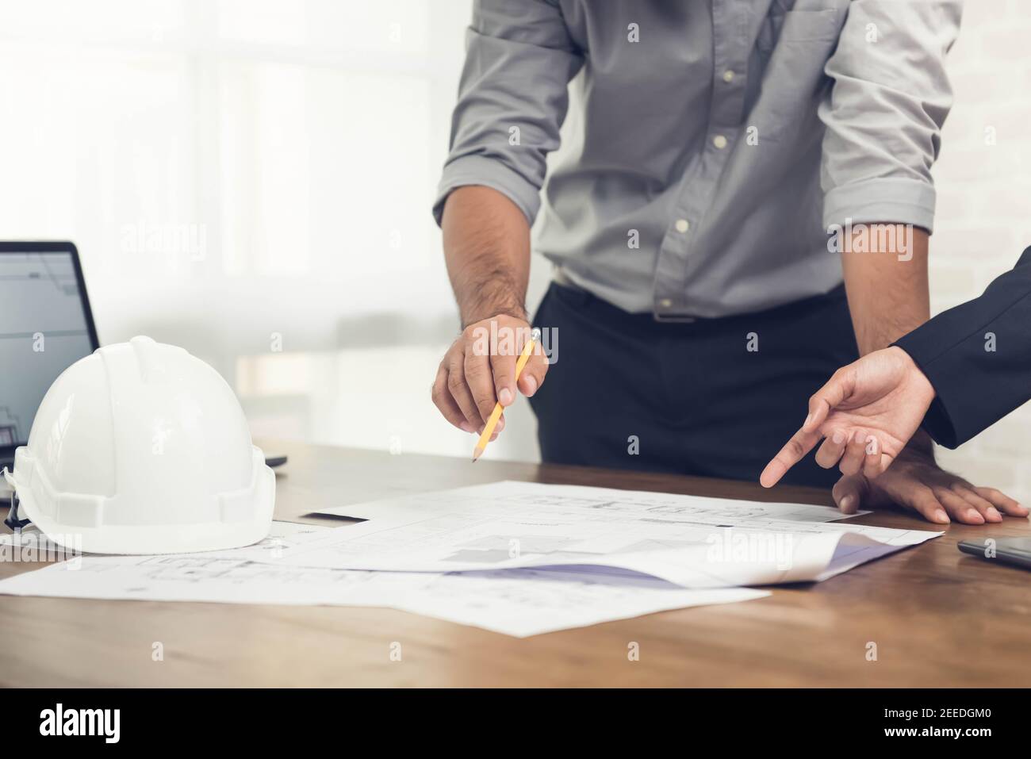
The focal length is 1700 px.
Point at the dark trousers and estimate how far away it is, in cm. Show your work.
Position in the image: (686, 385)
Edges: (534, 395), (856, 354)
Span in pixels = √((856 − 534)² + (395 − 354)²) = 325 px
Physical span ≈ 40.6 cm
Distance from the camera = focal length × physical span / span in pixels = 1700 × 40.6 / 325 = 212.4 cm
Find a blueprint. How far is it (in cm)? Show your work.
Position in the image: (598, 533)
Edges: (243, 553), (938, 533)
Span in pixels = √((938 − 243)² + (553 − 533)²) = 695 px
Physical span ≈ 62.9 cm
Distance from the camera = focal length × physical span / span in pixels = 1700 × 62.9 / 695 = 153.9 cm
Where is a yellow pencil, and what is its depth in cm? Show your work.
Position in the image: (498, 404)
Edges: (473, 462), (538, 329)
Span in pixels = √((538 − 473)² + (462 − 329)²) = 148 px
Physical span ≈ 14.9 cm
Distance from the camera = focal length × physical span / span in pixels = 1700 × 14.9 / 148 = 171.1 cm
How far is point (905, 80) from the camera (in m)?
1.94
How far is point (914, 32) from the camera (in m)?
1.94
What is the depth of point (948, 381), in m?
1.63
